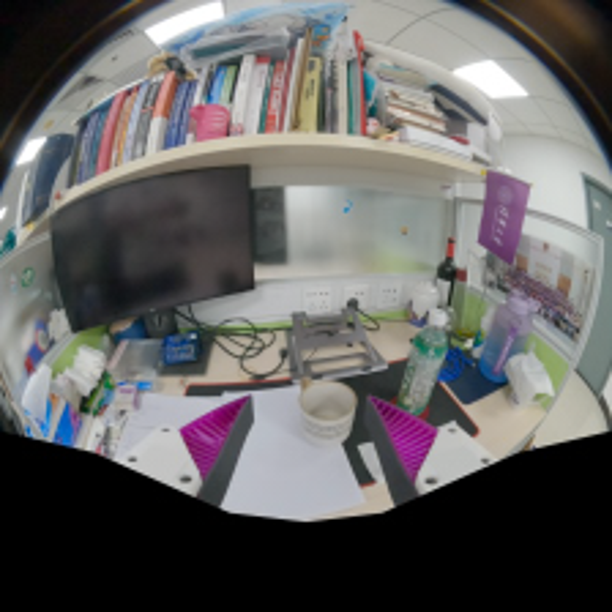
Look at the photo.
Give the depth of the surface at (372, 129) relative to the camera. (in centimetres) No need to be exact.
About 32 cm.
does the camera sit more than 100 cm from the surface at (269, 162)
No.
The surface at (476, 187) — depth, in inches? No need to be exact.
About 21 in.
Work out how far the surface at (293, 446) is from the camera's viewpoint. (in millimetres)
About 349 mm.
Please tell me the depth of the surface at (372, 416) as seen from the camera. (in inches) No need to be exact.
About 5 in.
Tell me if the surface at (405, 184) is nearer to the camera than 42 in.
Yes.
